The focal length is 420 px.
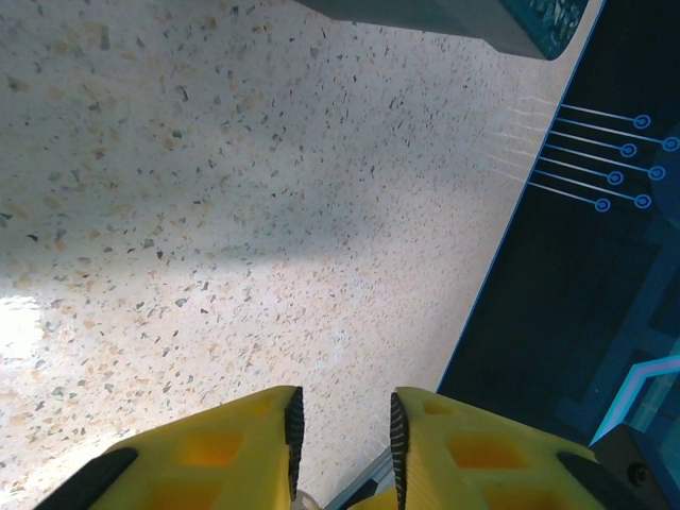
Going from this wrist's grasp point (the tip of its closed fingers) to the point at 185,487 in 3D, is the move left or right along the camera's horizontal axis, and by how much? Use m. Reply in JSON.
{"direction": "left", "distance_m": 0.023}

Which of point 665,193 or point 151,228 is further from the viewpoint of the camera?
point 665,193

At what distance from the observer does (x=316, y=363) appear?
237 mm

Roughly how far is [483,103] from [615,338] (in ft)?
1.344

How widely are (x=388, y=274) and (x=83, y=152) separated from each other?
0.668 feet

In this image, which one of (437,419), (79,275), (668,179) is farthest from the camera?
(668,179)

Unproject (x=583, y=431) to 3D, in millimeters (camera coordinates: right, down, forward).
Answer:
(328, 238, 550)

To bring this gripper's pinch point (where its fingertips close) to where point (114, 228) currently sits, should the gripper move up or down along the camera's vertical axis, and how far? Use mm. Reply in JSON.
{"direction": "up", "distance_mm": 41}

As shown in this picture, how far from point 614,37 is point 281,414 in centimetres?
66.3

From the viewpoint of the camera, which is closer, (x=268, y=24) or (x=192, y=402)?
(x=268, y=24)

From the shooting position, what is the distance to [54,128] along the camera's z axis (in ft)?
0.287

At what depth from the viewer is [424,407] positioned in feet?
0.253

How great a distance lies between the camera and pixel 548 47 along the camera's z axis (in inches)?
3.85

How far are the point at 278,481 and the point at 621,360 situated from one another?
23.60 inches

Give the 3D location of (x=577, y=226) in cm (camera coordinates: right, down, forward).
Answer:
(32.0, -3.7, 55.3)

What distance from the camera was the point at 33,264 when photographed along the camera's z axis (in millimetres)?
95

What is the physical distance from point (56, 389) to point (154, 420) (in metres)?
0.044

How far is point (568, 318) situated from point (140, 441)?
60.3cm

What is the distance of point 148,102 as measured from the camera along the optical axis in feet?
0.333

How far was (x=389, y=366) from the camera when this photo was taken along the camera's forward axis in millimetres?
355

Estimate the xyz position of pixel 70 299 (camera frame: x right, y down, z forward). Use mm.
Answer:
(-69, 11, 105)

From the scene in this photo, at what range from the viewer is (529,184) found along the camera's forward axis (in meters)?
0.585

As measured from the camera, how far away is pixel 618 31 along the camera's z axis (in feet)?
1.734

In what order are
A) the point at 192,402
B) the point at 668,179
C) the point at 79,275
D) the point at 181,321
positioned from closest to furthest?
the point at 79,275 → the point at 181,321 → the point at 192,402 → the point at 668,179

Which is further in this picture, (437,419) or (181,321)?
(181,321)

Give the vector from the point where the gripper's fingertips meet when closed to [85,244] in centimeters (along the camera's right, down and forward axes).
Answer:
(-6.5, -3.7, 1.0)

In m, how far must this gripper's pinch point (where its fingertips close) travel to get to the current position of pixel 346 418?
0.242
